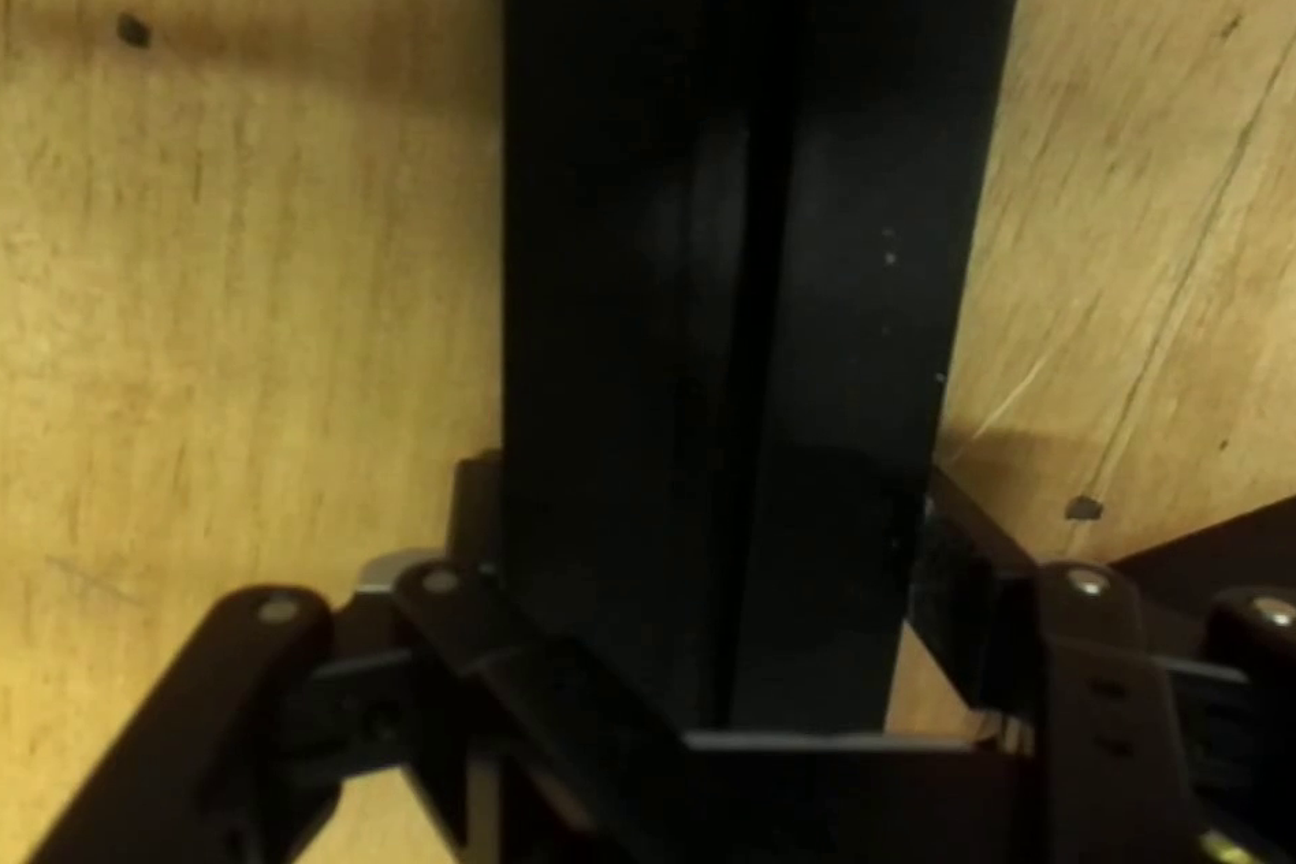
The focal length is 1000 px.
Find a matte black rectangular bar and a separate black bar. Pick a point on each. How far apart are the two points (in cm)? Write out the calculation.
Matte black rectangular bar: at (628, 69), depth ≈ 12.3 cm
Separate black bar: at (901, 45), depth ≈ 12.2 cm
Difference across the image ≈ 3.3 cm
Depth difference = 12.3 - 12.2 = 0.1 cm
Total distance = √(difference across the image² + depth difference²) = √(3.3² + 0.1²) = 3.3 cm
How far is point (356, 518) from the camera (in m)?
0.17
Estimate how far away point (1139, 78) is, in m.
0.15
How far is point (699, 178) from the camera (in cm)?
12.8
